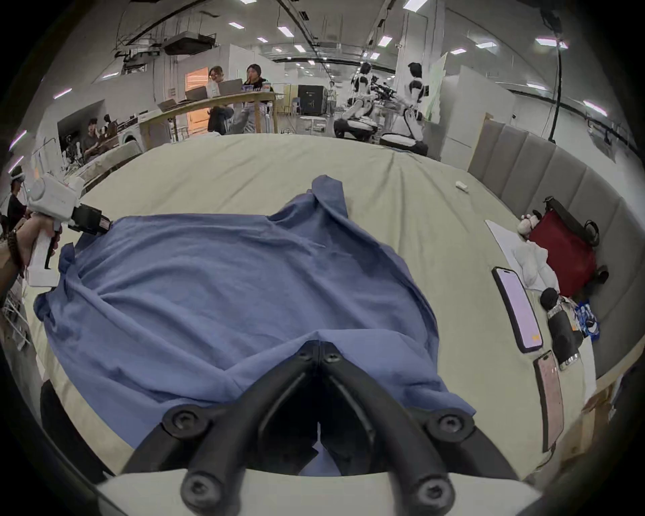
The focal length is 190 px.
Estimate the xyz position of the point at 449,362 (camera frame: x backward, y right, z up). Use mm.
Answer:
(-148, 129, -106)

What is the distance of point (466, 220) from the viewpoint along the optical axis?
0.359 m

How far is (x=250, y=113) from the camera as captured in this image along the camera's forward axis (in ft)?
6.317

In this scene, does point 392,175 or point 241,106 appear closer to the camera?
point 392,175

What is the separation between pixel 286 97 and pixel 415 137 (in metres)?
5.546

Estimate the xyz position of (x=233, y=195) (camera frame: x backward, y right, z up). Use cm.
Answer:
(-32.7, -17.0, 12.0)

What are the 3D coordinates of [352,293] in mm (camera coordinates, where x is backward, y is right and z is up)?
(-183, 29, -34)

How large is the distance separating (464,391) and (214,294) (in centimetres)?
27.0

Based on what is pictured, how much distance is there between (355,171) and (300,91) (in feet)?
24.680

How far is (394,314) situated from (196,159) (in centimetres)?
71.7

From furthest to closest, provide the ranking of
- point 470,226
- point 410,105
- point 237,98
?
1. point 410,105
2. point 237,98
3. point 470,226

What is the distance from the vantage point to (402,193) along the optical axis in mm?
398

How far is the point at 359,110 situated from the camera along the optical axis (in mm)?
2726

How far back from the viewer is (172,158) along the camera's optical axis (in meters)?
0.551

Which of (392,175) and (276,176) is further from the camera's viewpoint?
(392,175)

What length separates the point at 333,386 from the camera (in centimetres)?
6.9

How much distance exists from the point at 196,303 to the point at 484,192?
935 millimetres

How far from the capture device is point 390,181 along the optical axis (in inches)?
17.48

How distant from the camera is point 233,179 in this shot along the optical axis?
379 mm

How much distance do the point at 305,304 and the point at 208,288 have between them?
4.07 inches

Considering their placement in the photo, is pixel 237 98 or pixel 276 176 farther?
pixel 237 98

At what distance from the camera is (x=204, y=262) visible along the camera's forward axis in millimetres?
201

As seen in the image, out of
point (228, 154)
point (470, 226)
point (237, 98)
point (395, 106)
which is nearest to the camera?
point (470, 226)
